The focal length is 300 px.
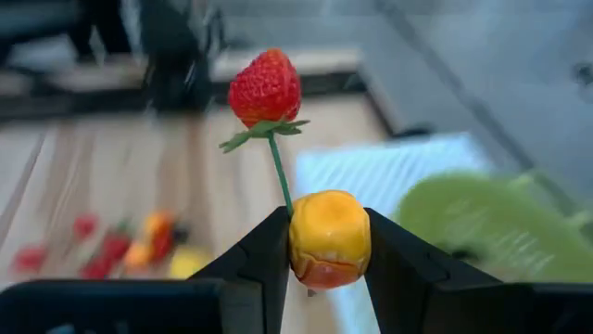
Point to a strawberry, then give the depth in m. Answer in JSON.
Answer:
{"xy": [266, 88], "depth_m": 0.106}

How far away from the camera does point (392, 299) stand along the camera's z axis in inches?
2.99

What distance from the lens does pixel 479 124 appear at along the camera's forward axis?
1.906 m

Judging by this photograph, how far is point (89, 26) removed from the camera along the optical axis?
658mm

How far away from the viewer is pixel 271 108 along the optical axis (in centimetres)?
10.8

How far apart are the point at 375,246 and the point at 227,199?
38.4cm

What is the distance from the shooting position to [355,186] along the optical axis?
313 mm

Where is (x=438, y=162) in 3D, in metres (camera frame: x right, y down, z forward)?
(0.163, -0.006, 0.346)

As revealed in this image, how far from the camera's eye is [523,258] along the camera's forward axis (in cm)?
24.1

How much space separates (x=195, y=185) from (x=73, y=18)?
1.602 feet

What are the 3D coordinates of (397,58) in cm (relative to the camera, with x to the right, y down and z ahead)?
(77.8, -83.7, 231.1)

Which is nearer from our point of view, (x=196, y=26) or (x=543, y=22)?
(x=196, y=26)

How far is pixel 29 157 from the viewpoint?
46.4 centimetres

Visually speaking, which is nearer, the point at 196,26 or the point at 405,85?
the point at 196,26

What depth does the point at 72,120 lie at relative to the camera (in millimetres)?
518

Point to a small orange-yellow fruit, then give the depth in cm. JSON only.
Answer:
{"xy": [330, 236], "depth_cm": 8.6}

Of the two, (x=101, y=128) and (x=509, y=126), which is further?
(x=509, y=126)

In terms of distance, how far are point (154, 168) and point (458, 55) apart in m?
2.639

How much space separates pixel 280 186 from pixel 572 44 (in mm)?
3515
